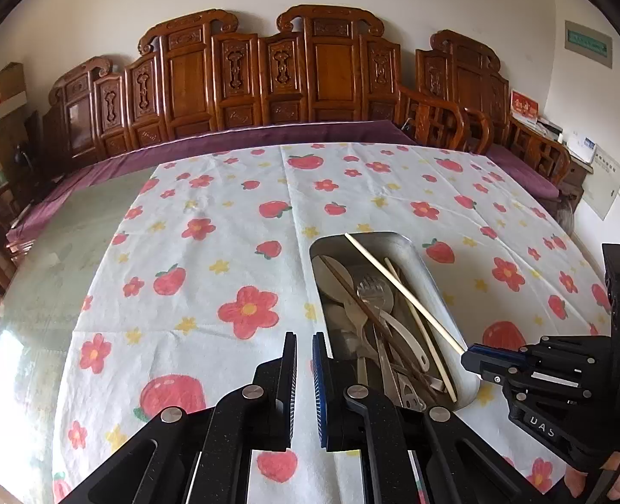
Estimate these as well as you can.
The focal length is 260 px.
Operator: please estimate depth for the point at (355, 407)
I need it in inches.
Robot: Around 2.8 inches.
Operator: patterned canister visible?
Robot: No.
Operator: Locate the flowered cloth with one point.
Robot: (220, 283)
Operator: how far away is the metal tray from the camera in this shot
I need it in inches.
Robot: Around 10.0 inches.
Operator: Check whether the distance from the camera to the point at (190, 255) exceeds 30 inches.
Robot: No.
